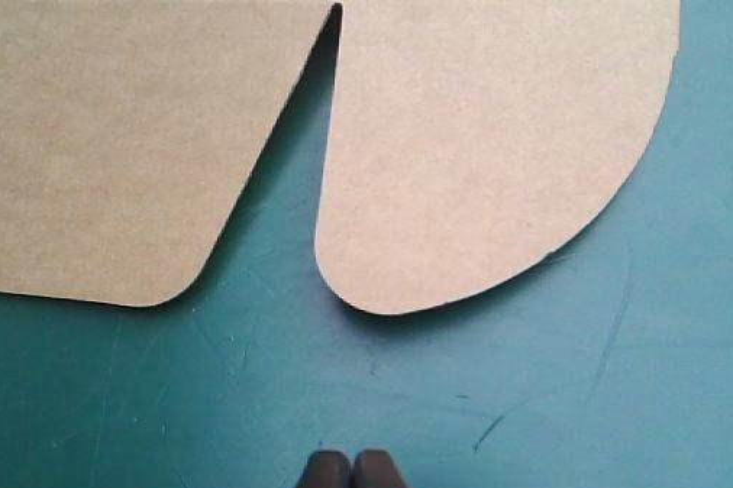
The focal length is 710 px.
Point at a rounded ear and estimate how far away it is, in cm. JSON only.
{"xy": [488, 161], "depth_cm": 20.4}
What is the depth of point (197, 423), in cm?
20.3
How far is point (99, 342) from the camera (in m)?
0.213
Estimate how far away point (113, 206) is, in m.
0.222
